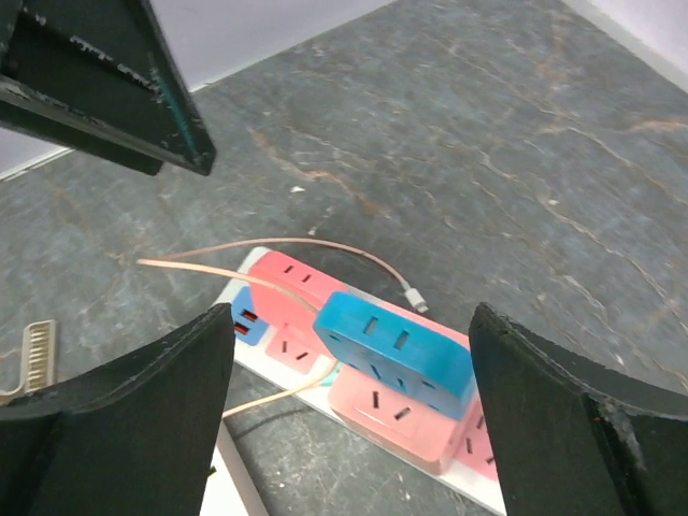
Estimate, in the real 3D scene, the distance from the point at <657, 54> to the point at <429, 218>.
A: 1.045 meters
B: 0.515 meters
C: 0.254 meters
C
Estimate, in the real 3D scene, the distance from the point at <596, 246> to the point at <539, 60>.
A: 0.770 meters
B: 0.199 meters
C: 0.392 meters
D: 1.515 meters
B
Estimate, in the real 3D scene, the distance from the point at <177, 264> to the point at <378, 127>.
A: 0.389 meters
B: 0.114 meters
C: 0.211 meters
C
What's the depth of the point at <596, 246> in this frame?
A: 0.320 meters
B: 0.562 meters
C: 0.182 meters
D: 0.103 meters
A
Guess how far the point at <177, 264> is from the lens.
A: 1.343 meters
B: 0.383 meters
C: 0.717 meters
B
